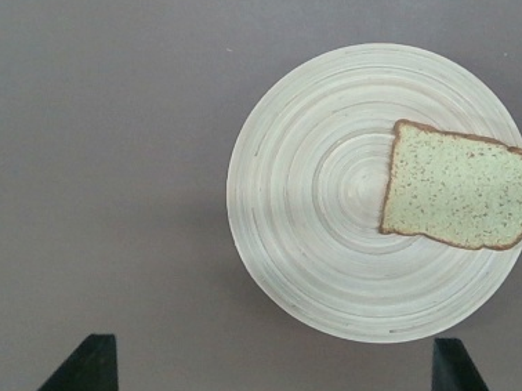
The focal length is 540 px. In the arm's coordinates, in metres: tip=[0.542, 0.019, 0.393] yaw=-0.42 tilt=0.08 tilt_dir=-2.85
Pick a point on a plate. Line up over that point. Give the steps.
Plate: pixel (308, 173)
Going straight down, the gripper lands at: (323, 154)
Gap right in the picture ~ -0.015 m
Gap up in the picture ~ -0.019 m
Picture right, in the arm's axes = (cos(yaw), sin(yaw)) = (cos(-0.42), sin(-0.42)) = (0.913, -0.408)
Picture up, in the arm's axes = (-sin(yaw), cos(yaw)) = (0.408, 0.913)
Move = gap right * picture right + gap up * picture up = -0.015 * (0.913, -0.408) + (-0.019) * (0.408, 0.913) = (-0.021, -0.011) m
Goal = tip + move = (0.542, 0.019) + (-0.021, -0.011) = (0.521, 0.008) m
Distance to move = sqrt((-0.021)**2 + (-0.011)**2) = 0.024 m
Lined up before the move (within 0.02 m)? 0.024 >= 0.02, so no
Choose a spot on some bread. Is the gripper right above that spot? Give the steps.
Bread: pixel (464, 191)
Going straight down, the gripper lands at: (323, 154)
Gap right in the picture ~ 0.136 m
Gap up in the picture ~ -0.032 m
Picture right, in the arm's axes = (cos(yaw), sin(yaw)) = (cos(-0.42), sin(-0.42)) = (0.913, -0.408)
Picture up, in the arm's axes = (-sin(yaw), cos(yaw)) = (0.408, 0.913)
Move = gap right * picture right + gap up * picture up = 0.136 * (0.913, -0.408) + (-0.032) * (0.408, 0.913) = (0.111, -0.085) m
Goal = tip + move = (0.542, 0.019) + (0.111, -0.085) = (0.653, -0.066) m
Distance to move = sqrt(0.111**2 + (-0.085)**2) = 0.140 m
Lined up (within 0.02 m)? 0.140 >= 0.02, so no
